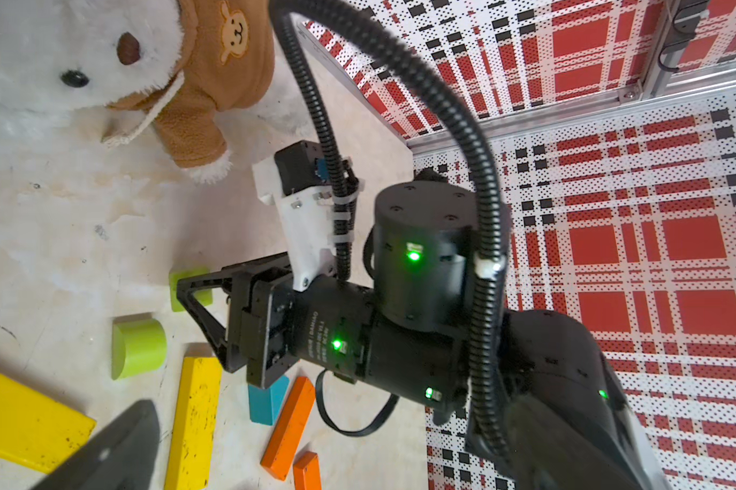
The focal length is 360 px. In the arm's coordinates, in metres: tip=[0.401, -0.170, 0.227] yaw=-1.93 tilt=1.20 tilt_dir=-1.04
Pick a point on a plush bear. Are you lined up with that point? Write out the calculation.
Plush bear: pixel (25, 8)
Where the gripper would land if lowered straight down: (23, 386)
Error right in the picture ≈ -0.059 m
Error up in the picture ≈ 0.149 m
Picture right, in the arm's axes = (cos(yaw), sin(yaw)) = (cos(-1.93), sin(-1.93)) = (-0.352, -0.936)
Picture up, in the arm's axes = (-sin(yaw), cos(yaw)) = (0.936, -0.352)
Move = error right × picture right + error up × picture up = -0.059 × (-0.352, -0.936) + 0.149 × (0.936, -0.352) = (0.160, 0.003) m
Target = tip + move = (0.401, -0.170) + (0.160, 0.003) = (0.561, -0.167) m
Distance to move = √(0.160² + 0.003²) = 0.160 m
Lined up (within 0.02 m)? 0.160 ≥ 0.02, so no
